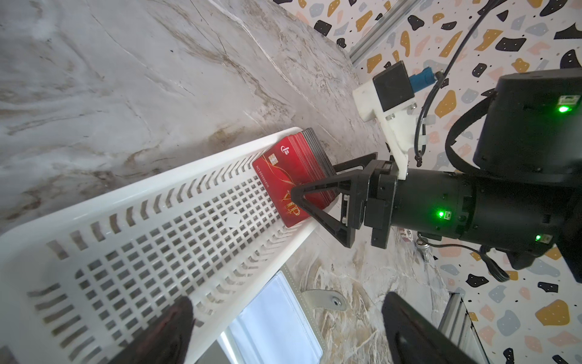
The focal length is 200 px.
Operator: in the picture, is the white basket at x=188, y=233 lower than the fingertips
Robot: No.
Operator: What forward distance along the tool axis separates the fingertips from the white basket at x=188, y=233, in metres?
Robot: Looks like 0.081 m.
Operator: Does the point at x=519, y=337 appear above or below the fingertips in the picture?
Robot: In the picture, the point at x=519, y=337 is below the fingertips.
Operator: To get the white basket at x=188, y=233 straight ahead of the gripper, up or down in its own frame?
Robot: The gripper should go down.
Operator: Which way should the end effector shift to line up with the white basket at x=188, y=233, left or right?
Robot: Left, that's it.
